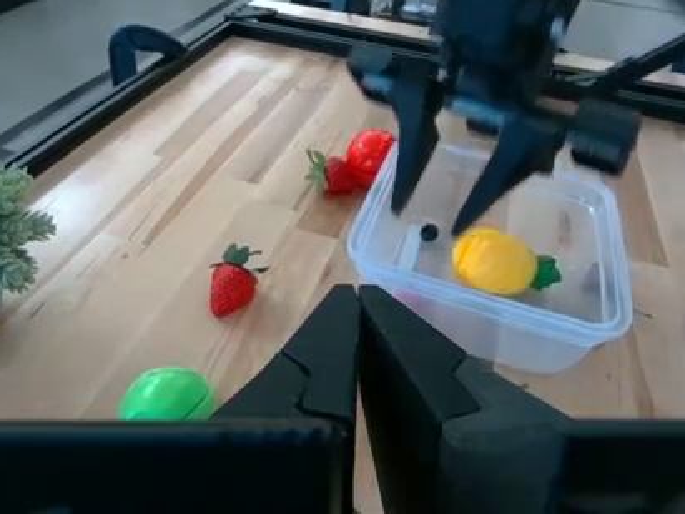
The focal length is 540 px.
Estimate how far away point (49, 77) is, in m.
2.590
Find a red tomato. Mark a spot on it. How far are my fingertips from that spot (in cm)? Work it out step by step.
Where the fingertips would meet: pixel (366, 314), depth: about 11.0 cm
Red tomato: pixel (373, 140), depth: about 49.2 cm
Forward = object depth - fingertip depth = 49.2 - 11.0 = 38.2 cm
Right of the fingertips: about 4.1 cm
Down from the fingertips: about -9.1 cm
Straight-line distance = sqrt(forward^2 + right^2 + down^2) = sqrt(38.2^2 + 4.1^2 + (-9.1)^2) = 39.5 cm
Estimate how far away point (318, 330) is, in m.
0.083
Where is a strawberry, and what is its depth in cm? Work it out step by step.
Location: (233, 288)
Edges: (218, 314), (249, 248)
Size in the image = sqrt((249 - 218)^2 + (314 - 248)^2) = 73 px
True size: about 5.3 cm
Depth = focal length * true size / size in the image = 540 * 5.3 / 73 = 39.2 cm
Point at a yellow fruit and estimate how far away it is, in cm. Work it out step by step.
Location: (499, 265)
Edges: (455, 248), (556, 282)
Size in the image = sqrt((556 - 455)^2 + (282 - 248)^2) = 107 px
True size: about 7.6 cm
Depth = focal length * true size / size in the image = 540 * 7.6 / 107 = 38.4 cm
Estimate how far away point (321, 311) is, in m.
0.091
